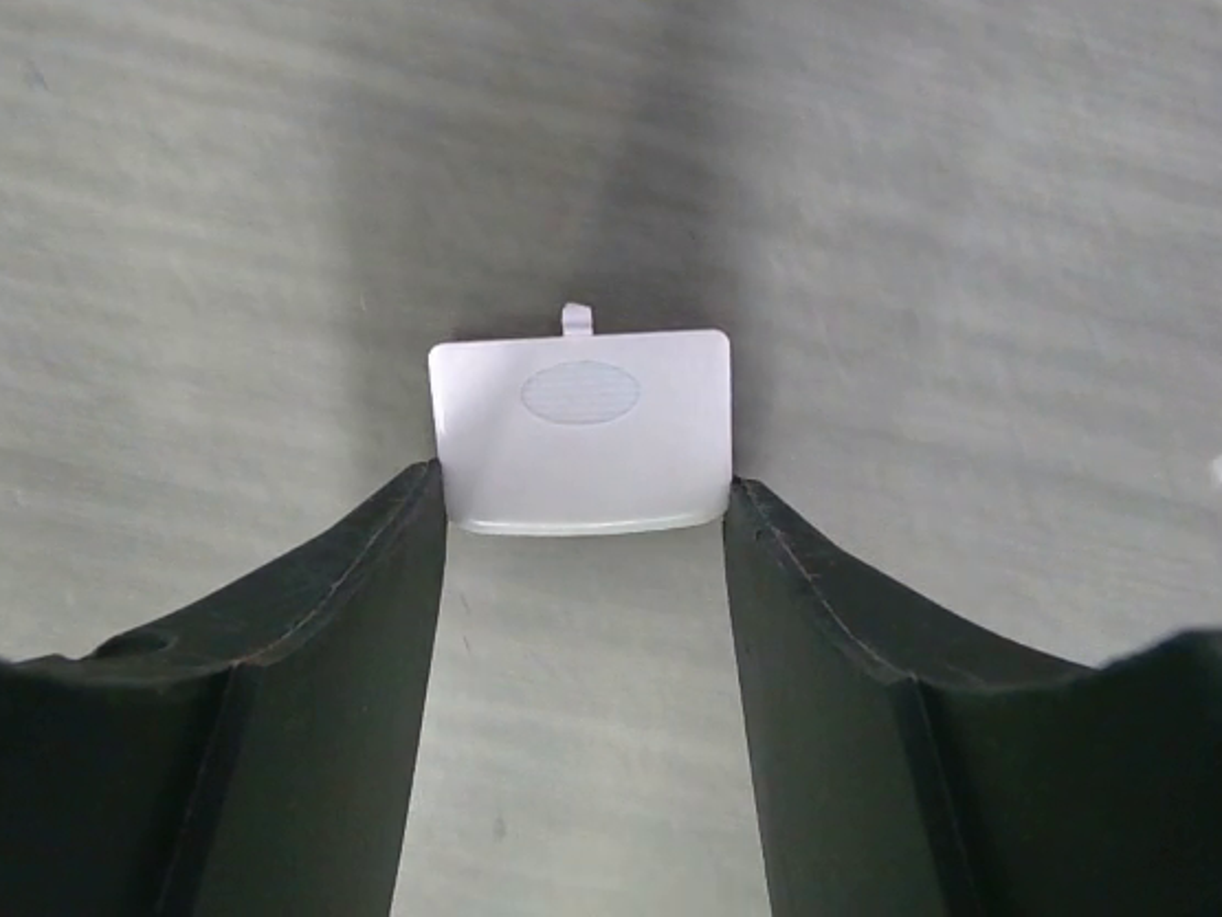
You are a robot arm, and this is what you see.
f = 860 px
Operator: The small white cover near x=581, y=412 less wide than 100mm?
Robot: Yes
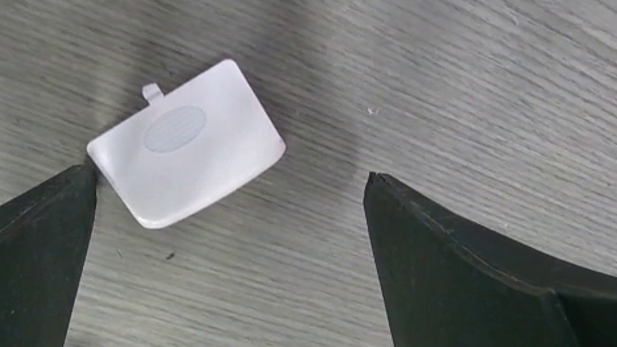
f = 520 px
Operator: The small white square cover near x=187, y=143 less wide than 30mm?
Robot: No
